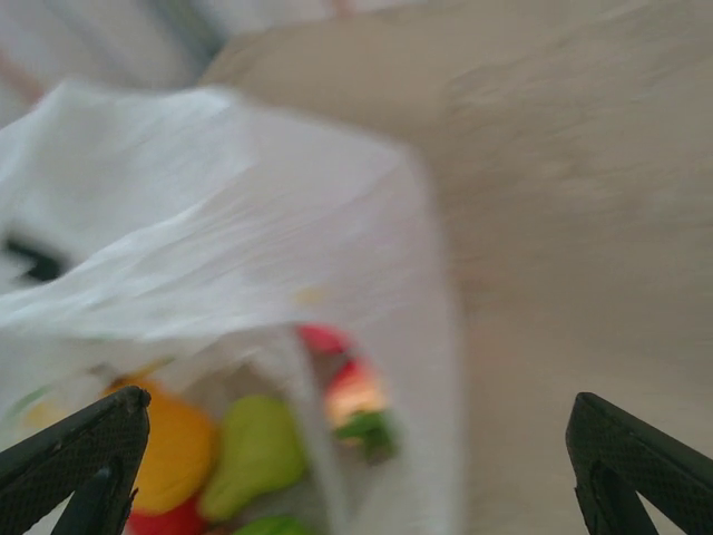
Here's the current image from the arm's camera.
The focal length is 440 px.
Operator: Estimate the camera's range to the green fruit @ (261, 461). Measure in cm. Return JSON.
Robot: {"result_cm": 27}
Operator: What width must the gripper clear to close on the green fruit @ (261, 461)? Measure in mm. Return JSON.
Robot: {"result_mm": 55}
